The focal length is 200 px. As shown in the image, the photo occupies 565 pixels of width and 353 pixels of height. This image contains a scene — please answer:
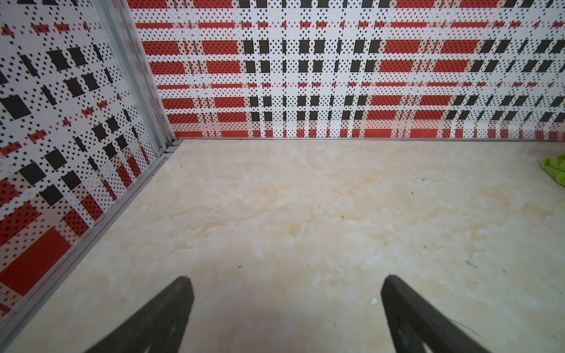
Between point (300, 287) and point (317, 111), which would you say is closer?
point (300, 287)

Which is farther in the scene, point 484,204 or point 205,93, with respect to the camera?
point 205,93

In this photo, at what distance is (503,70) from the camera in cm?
42.4

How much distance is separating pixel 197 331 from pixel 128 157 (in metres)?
0.371

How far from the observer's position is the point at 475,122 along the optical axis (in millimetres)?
495

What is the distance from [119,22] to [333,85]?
0.419 meters

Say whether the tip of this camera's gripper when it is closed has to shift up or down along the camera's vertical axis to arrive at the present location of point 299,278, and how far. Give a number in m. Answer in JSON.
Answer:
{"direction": "down", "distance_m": 0.055}

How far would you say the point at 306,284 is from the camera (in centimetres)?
20.9

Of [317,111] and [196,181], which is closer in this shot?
[196,181]

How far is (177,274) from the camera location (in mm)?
218

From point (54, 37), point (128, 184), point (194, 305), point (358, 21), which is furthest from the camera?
point (128, 184)

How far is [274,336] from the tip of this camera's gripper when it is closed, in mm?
116

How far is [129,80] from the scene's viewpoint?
389 millimetres

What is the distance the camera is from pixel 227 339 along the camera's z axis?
0.173 meters

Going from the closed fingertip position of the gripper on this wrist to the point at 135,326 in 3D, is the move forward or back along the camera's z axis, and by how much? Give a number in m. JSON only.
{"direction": "back", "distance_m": 0.027}

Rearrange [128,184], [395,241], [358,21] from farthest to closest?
[128,184] → [358,21] → [395,241]

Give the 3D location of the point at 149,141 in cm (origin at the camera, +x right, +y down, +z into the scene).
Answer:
(-32.0, -7.2, 46.4)

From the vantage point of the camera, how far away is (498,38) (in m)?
0.389

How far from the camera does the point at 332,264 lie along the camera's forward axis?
22.7cm

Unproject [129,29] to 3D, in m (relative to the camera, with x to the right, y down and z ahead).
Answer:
(-0.292, -0.252, 0.368)

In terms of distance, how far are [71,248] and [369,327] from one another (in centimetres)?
41.5

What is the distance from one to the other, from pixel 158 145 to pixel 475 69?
732 millimetres

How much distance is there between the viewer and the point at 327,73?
0.431 m

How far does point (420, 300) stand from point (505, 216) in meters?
0.328

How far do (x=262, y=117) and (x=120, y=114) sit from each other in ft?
0.934

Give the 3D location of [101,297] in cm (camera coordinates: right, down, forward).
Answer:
(-18.9, 11.8, 20.2)

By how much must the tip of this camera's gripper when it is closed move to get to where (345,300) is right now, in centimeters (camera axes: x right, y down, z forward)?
(6.0, 6.6, 10.2)
